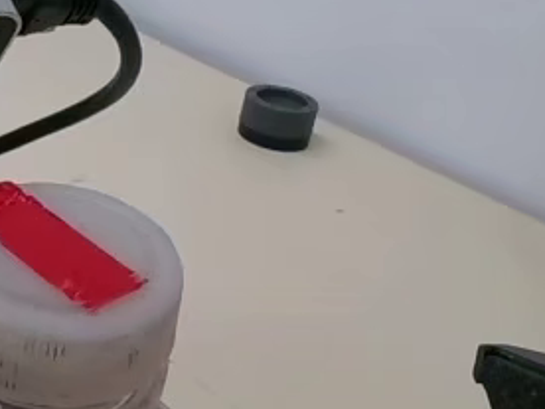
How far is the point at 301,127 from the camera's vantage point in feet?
2.092

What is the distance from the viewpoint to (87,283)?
0.383 ft

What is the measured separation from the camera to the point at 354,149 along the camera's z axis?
0.682 metres

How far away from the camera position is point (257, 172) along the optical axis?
60.4 cm

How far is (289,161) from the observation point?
634 mm

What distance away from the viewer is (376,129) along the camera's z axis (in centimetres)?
71.3

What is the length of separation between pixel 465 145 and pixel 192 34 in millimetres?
291

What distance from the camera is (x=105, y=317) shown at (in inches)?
4.45

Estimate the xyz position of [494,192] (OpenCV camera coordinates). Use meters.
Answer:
(0.176, -0.007, 0.667)

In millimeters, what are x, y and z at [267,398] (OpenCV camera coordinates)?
(-2, 94, 375)

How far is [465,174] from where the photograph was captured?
67.7cm

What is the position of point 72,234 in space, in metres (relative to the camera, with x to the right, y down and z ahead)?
(-0.033, 0.005, 0.125)

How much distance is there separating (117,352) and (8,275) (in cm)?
2.1

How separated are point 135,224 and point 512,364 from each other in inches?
2.61

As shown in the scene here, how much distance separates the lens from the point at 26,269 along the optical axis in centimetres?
11.6
